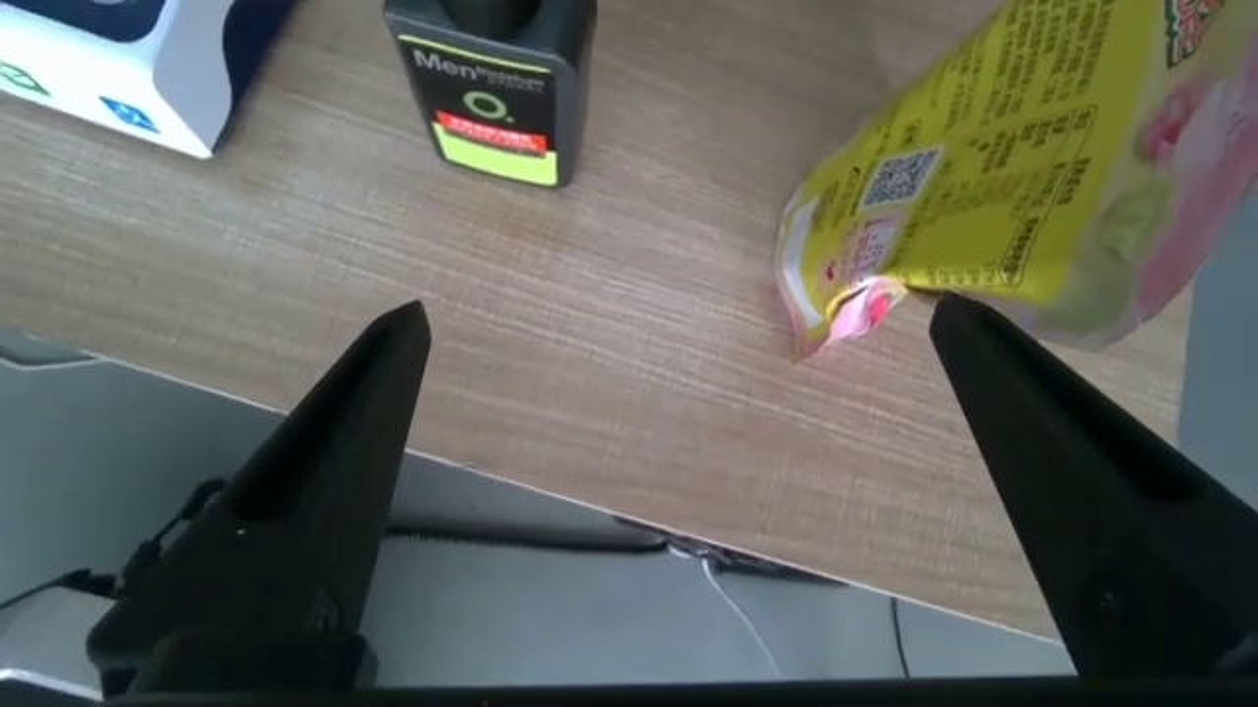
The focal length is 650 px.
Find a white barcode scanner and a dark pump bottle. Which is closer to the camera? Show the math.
White barcode scanner: at (142, 65), depth ≈ 23.1 cm
Dark pump bottle: at (496, 52), depth ≈ 20.5 cm
Depths: 20.5 < 23.1
Answer: dark pump bottle
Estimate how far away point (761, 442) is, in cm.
29.2
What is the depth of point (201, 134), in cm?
26.6
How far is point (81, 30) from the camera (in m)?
0.230
